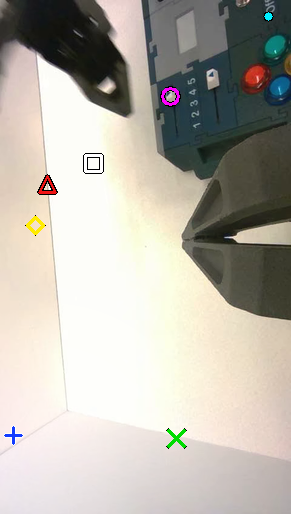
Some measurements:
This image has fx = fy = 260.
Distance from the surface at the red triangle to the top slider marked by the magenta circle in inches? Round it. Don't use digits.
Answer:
fourteen inches
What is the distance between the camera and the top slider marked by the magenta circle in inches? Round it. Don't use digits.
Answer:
fourteen inches
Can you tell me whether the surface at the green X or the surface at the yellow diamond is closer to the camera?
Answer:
the surface at the green X
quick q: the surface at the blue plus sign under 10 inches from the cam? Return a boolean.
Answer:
false
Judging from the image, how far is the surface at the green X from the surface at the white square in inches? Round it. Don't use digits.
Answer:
twenty-one inches
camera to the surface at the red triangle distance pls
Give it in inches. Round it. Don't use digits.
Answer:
twenty-three inches
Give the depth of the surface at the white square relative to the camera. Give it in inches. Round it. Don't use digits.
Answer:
twenty-one inches
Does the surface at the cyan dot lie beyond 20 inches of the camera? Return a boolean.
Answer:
false
